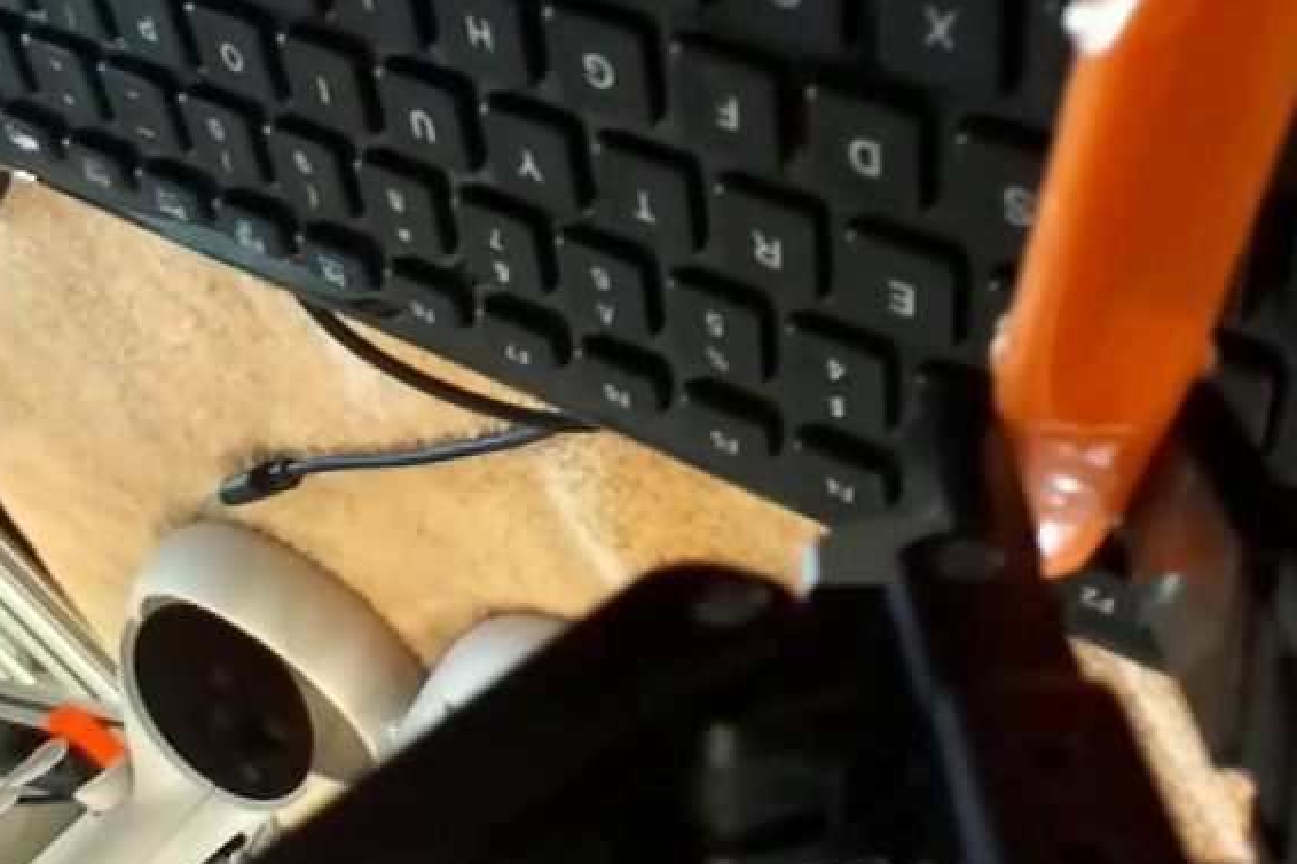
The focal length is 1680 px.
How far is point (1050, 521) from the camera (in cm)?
16.5
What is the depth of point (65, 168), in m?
0.312
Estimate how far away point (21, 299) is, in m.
0.432
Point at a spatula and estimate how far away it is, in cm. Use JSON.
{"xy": [1197, 58], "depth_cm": 12.5}
